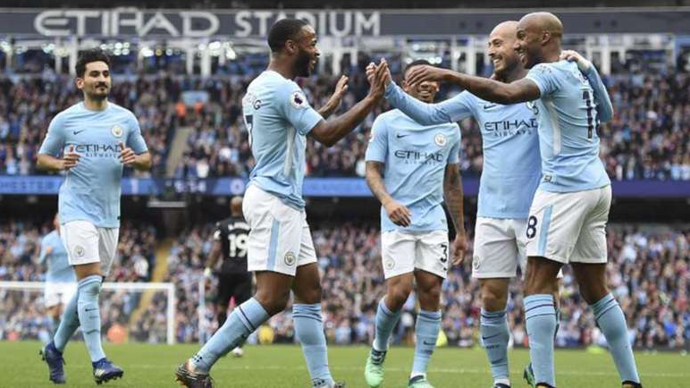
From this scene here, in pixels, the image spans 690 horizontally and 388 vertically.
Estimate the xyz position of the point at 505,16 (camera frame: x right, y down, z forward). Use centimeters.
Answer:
(520, -575, 3556)

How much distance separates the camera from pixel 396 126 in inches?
366

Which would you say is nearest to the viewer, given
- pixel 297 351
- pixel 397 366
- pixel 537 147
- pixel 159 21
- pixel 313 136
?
pixel 313 136

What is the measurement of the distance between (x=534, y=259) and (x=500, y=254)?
119 centimetres

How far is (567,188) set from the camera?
6.69 m

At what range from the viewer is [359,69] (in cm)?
3915

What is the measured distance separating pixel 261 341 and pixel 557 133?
20.9m

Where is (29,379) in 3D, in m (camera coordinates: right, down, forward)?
(-2.76, 1.62, 9.59)

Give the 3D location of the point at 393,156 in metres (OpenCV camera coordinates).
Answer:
(0.41, -0.31, 9.27)

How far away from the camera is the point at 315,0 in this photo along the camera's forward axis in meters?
41.8

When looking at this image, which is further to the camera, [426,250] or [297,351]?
[297,351]

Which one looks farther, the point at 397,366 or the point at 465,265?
the point at 465,265

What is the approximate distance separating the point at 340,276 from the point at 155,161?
318 inches

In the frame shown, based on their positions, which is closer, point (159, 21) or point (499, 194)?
point (499, 194)

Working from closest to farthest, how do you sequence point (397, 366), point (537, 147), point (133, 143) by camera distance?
point (537, 147) → point (133, 143) → point (397, 366)

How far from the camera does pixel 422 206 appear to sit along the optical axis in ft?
30.0

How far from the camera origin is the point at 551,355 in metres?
6.56

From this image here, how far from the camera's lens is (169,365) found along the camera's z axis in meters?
12.9

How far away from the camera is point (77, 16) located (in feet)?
121

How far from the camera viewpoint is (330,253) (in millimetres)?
32438

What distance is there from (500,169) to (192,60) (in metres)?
33.8

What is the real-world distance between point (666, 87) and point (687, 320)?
12349 mm

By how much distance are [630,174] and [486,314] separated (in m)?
26.1
